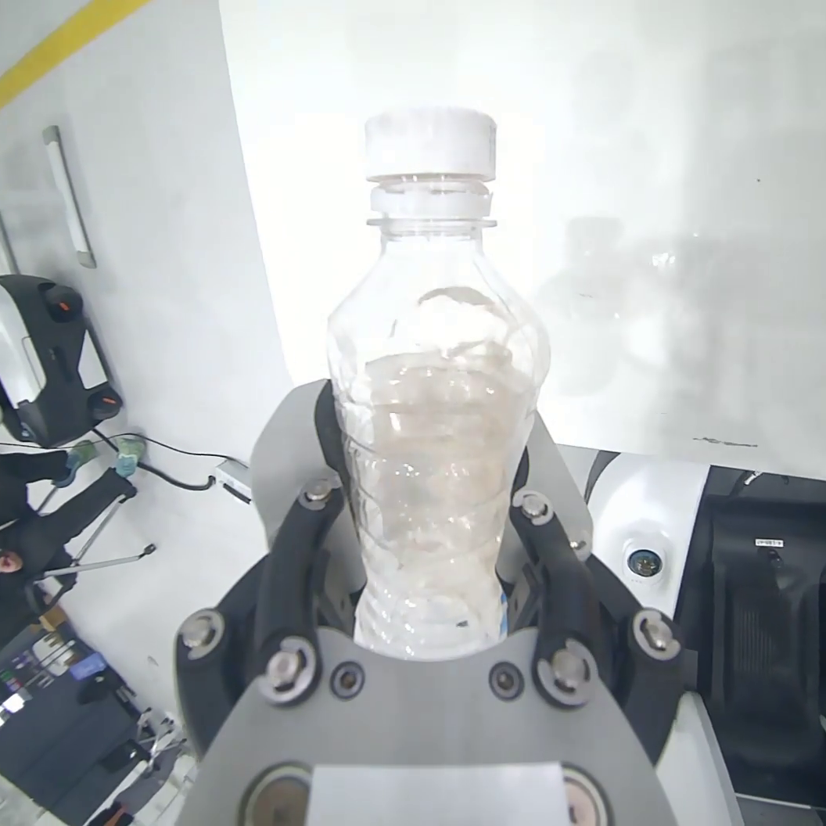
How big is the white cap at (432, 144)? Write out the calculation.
Actual size ≈ 3.0 cm
Endpoints: (366, 144), (494, 144)
Size in the image = 494 - 366 = 128 px
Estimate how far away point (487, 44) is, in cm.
20.2
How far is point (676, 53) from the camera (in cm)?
17.3
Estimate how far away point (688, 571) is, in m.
0.596
